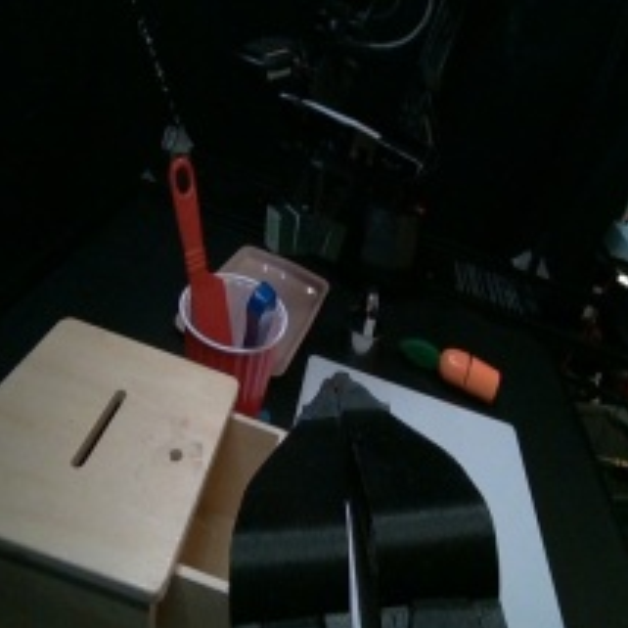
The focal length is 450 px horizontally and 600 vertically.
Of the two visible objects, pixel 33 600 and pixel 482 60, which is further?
pixel 482 60

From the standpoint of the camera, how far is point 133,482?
0.830ft

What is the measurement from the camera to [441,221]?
34.07 inches

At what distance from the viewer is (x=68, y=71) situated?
0.617 metres

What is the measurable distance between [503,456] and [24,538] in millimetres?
436

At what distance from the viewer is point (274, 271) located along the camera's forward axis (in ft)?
2.078

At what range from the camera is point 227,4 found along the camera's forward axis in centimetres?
79.6

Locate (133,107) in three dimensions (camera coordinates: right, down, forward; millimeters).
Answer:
(-300, -258, 765)

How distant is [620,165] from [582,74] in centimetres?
13.1

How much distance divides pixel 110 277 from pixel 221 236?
0.181 meters

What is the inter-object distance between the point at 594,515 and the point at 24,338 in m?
0.596

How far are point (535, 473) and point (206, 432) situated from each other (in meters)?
0.367

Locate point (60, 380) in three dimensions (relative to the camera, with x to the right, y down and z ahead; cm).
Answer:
(-16.3, 3.2, 29.2)

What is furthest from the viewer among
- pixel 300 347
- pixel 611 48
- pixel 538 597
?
pixel 611 48

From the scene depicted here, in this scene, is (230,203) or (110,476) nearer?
(110,476)

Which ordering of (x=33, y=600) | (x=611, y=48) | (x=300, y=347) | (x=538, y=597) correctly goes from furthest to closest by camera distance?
(x=611, y=48), (x=300, y=347), (x=538, y=597), (x=33, y=600)

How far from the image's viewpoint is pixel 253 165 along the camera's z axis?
0.887m

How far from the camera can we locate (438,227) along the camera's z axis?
86.9 centimetres

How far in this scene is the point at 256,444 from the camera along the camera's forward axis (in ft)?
1.067

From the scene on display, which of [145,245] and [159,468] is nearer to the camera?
[159,468]

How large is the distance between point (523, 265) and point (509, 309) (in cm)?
18.3

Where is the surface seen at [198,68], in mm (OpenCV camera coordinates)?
(-211, -335, 840)

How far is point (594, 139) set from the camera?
2.508 feet
